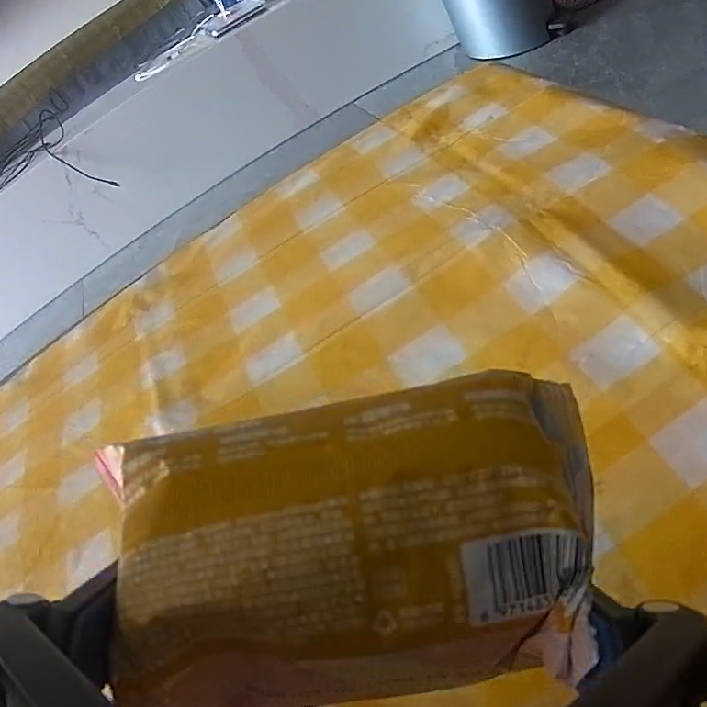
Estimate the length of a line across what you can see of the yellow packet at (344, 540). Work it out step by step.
Actual size ≈ 5.1 cm
Endpoints: (318, 407), (375, 699)
Apparent size = √((375 - 318)² + (699 - 407)²) = 298 px
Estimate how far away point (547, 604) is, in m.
0.10
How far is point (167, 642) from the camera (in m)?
0.10
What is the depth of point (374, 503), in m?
0.10
